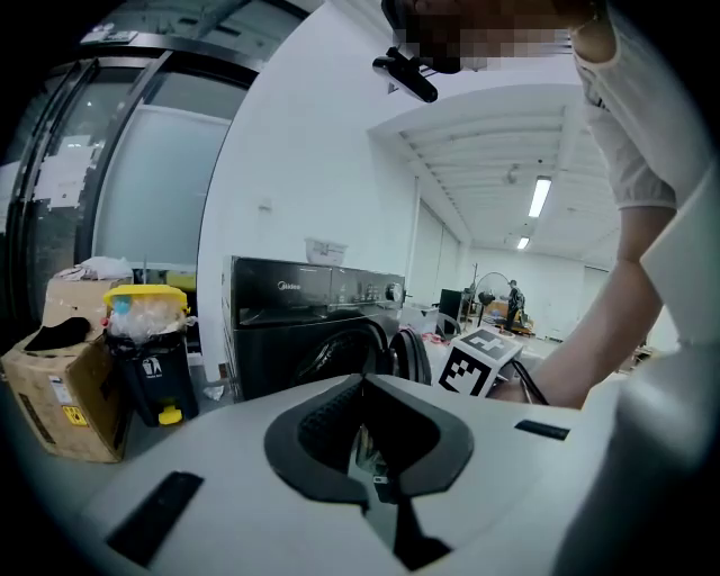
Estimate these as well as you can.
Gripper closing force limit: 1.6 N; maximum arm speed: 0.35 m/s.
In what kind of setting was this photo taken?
It was taken in an indoor room with white walls and ceiling lights.

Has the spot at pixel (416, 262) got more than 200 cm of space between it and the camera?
Yes.

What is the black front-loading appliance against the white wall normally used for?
Washing clothes

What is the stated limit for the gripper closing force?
1.6 N

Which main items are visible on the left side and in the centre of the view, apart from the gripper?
Cardboard boxes, a rubbish bin, a washing machine

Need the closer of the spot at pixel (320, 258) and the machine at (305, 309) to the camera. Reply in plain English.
Between the machine at (305, 309) and the spot at pixel (320, 258), the nearer to the camera turns out to be the machine at (305, 309).

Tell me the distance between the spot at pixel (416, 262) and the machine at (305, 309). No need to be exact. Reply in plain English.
The segment joining the spot at pixel (416, 262) and the machine at (305, 309) has a length of 282 cm.

